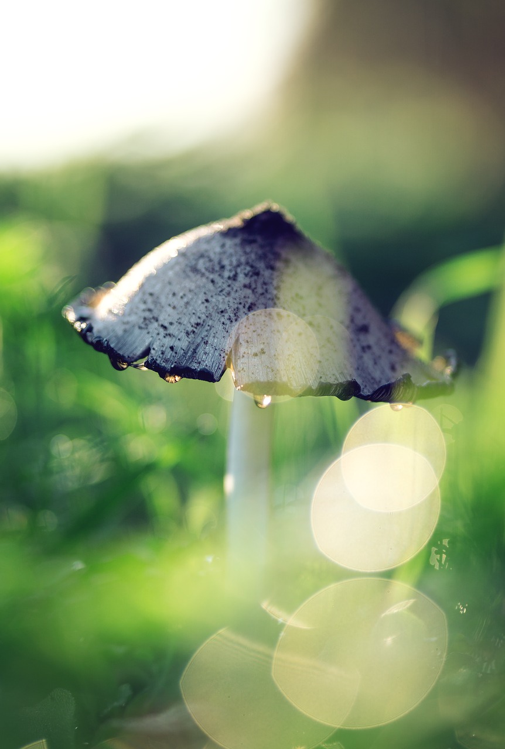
How much distance separates the camera from the mushroom? Roughly is fine.

3 in

Using depth, how far is the mushroom stem located at 248,492 from the mushroom located at 255,335? Roughly is fine.

1 in

Is the mushroom stem out past 3 in from the camera? Return a boolean.

true

